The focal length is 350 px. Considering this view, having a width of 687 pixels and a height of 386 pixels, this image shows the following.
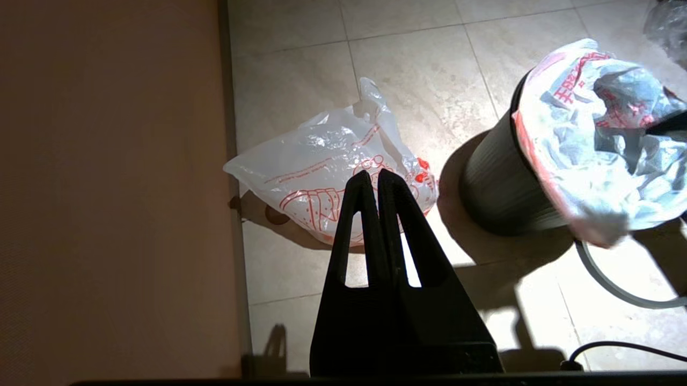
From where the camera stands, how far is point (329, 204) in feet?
1.942

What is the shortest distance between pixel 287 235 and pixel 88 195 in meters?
0.500

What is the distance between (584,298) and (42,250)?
2.769 feet

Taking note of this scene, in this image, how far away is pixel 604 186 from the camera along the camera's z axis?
18.19 inches

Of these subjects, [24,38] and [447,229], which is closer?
[24,38]

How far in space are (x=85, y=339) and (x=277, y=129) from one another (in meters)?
0.670

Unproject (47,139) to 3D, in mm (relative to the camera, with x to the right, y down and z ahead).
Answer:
(-203, -40, 237)

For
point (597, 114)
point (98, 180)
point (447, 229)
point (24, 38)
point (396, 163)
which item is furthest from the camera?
point (447, 229)

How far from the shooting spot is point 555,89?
51.0 centimetres

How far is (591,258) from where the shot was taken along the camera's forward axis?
2.357 ft

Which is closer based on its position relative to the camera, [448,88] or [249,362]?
[249,362]

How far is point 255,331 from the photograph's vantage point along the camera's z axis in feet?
2.263

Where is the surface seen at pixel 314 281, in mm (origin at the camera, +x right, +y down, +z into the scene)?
(-60, 174, 726)

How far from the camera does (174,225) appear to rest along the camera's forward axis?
42.5 centimetres

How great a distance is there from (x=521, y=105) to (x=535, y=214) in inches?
7.65

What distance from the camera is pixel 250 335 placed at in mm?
687

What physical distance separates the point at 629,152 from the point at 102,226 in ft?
2.143

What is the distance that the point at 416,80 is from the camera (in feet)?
2.966

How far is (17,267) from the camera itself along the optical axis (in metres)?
0.199

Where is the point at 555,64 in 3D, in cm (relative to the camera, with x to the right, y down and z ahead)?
(31.6, -20.1, 51.9)

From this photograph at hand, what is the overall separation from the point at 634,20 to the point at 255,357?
1.274m

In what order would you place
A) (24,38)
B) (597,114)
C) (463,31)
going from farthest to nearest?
(463,31), (597,114), (24,38)

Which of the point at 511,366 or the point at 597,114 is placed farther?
the point at 511,366
